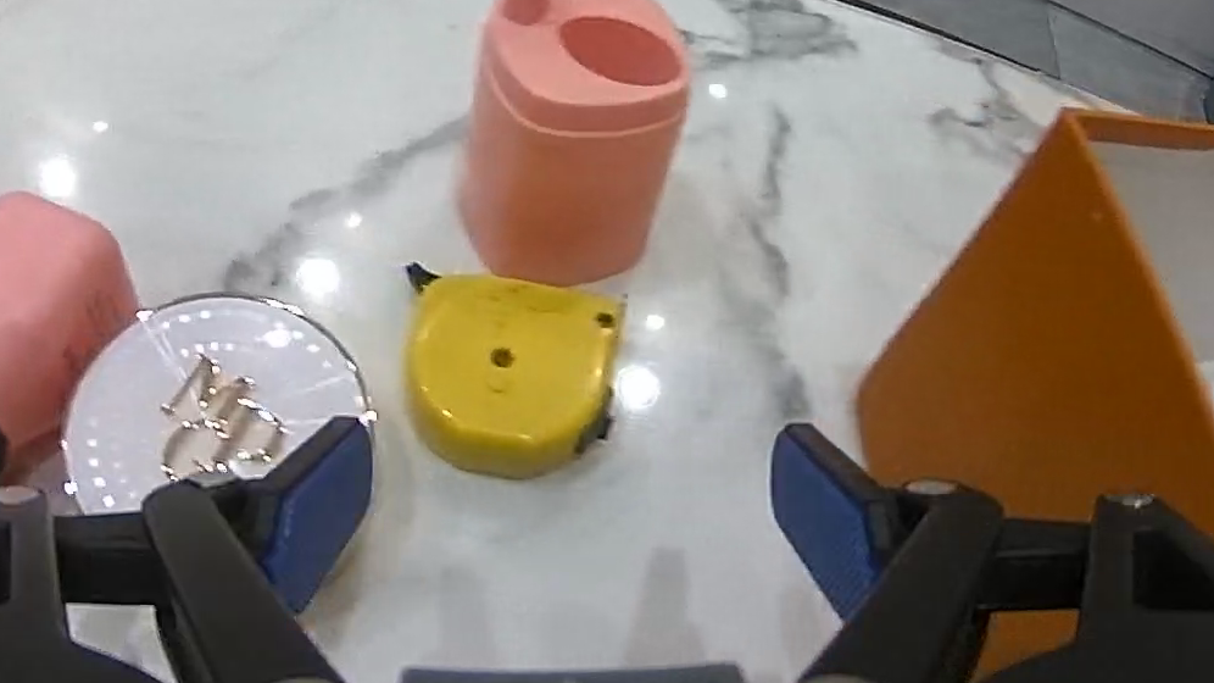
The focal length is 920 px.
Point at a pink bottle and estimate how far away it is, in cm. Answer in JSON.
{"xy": [585, 75], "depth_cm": 21.6}
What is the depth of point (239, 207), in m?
0.261
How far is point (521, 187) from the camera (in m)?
0.234
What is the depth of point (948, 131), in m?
0.335
